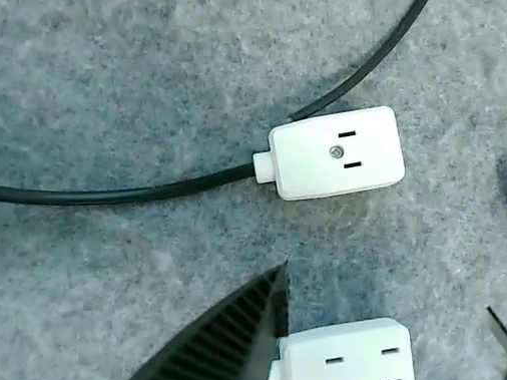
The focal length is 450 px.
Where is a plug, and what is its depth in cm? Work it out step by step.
Location: (341, 153)
Endpoints: (254, 168), (399, 143)
Span in the image = √((399 - 254)² + (168 - 143)²) = 147 px
Actual span ≈ 6.1 cm
Distance = focal length × actual span / span in the image = 450 × 6.1 / 147 = 18.7 cm
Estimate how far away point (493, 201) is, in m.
0.209
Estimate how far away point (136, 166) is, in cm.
20.6
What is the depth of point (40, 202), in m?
0.197
